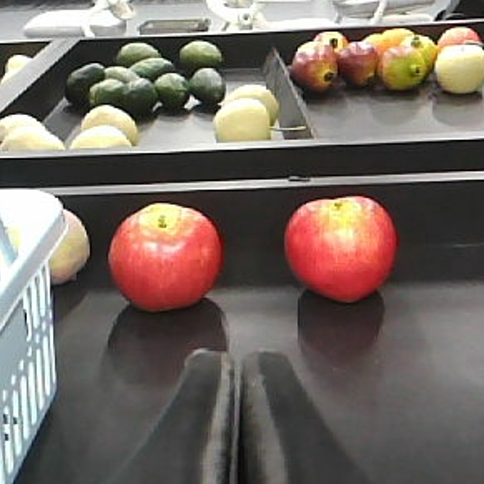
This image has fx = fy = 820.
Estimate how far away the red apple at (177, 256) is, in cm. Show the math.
True span ≈ 9.7 cm
Opposite edges: (108, 256), (222, 256)
Apparent span = 222 - 108 = 114 px
Depth = focal length · true span / apparent span = 820 · 9.7 / 114 = 69.8 cm
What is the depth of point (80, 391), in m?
0.616
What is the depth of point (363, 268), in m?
0.685
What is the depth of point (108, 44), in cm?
155.8
